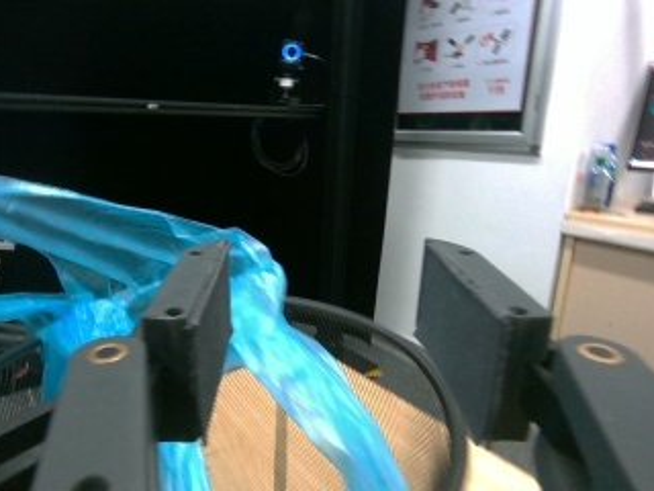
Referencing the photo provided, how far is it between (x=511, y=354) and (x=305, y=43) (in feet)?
5.432

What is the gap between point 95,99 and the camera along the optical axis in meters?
1.169

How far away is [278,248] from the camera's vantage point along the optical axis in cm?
178.1

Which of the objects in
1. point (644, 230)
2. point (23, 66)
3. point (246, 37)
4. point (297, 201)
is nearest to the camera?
point (23, 66)

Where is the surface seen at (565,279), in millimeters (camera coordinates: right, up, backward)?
(745, -106, -1464)

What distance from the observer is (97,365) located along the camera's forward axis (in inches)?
2.63

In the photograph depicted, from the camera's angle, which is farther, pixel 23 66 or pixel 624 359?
pixel 23 66

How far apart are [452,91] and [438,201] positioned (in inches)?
15.69

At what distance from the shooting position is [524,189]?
1494 millimetres

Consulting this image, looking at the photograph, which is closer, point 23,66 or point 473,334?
point 473,334

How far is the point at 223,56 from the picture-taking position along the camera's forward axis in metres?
1.429

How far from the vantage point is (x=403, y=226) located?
6.151 feet

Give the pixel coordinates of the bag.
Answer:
(60, 232)

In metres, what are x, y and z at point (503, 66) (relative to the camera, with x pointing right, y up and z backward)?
(0.551, 0.563, -1.444)

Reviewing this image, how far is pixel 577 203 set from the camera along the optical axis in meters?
1.426

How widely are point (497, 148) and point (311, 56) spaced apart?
70.6cm

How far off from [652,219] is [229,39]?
4.595 ft

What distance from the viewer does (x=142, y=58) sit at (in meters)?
1.271
